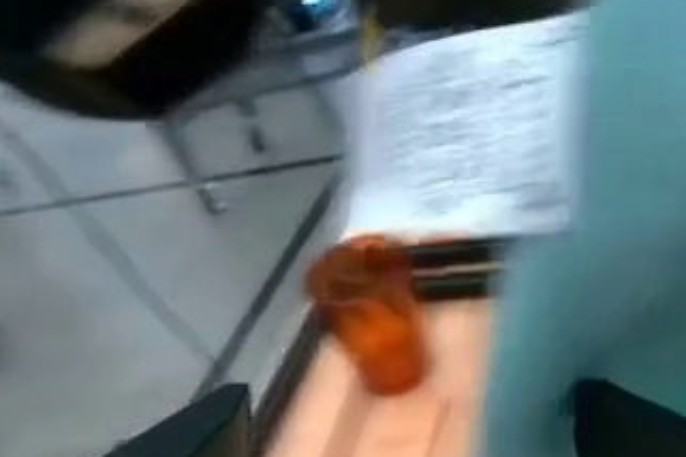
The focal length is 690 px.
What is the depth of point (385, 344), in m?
0.56
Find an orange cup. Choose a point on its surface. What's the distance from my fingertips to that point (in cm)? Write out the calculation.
Where the fingertips would meet: pixel (420, 416), depth ≈ 11.0 cm
Orange cup: pixel (357, 285), depth ≈ 58.8 cm
Forward = object depth - fingertip depth = 58.8 - 11.0 = 47.8 cm
Right of the fingertips ≈ -0.9 cm
Down from the fingertips ≈ -2.8 cm
Total distance = sqrt(forward^2 + right^2 + down^2) = sqrt(47.8^2 + (-0.9)^2 + (-2.8)^2) = 47.9 cm
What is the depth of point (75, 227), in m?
3.39
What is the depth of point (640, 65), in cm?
7.9
